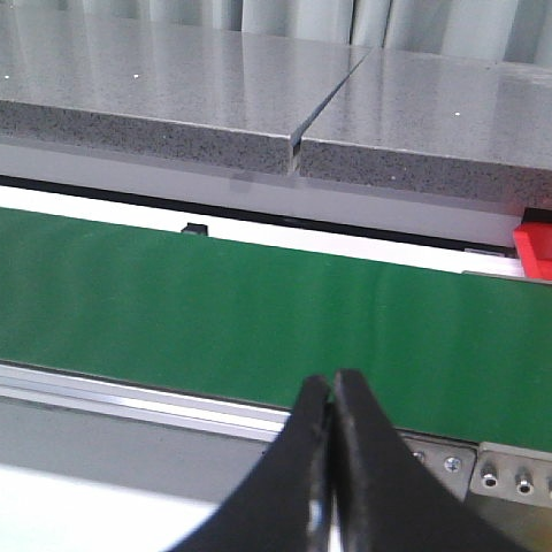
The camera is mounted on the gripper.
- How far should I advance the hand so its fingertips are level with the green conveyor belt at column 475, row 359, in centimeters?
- about 16.4 centimeters
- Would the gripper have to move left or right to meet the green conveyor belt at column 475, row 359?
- right
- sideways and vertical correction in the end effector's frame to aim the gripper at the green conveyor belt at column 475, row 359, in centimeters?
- 7.3 centimeters right, 8.1 centimeters down
